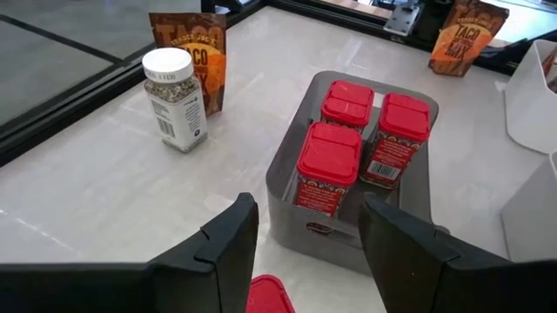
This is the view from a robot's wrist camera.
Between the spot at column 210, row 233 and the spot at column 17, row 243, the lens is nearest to the spot at column 210, row 233.
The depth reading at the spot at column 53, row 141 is 12.9 inches.
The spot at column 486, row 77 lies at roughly 23.1 inches from the camera.
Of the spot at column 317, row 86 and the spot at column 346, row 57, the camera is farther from the spot at column 346, row 57.
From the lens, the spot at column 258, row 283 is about 6.7 inches away.
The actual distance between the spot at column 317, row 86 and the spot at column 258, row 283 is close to 9.4 inches.
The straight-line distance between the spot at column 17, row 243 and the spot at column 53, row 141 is 5.2 inches.
